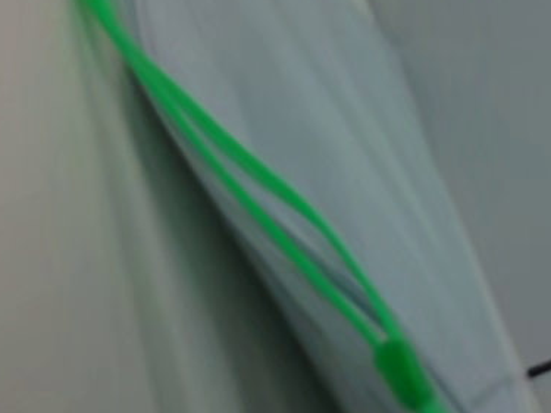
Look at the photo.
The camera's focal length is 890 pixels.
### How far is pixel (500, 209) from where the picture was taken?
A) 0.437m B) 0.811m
A)

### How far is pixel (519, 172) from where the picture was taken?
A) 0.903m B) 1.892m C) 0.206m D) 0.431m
D)

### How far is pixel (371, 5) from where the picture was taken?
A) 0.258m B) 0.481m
B)

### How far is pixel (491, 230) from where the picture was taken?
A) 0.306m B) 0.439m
B)

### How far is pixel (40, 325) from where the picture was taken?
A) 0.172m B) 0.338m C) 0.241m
A)

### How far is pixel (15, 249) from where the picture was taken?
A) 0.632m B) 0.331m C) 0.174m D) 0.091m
C)

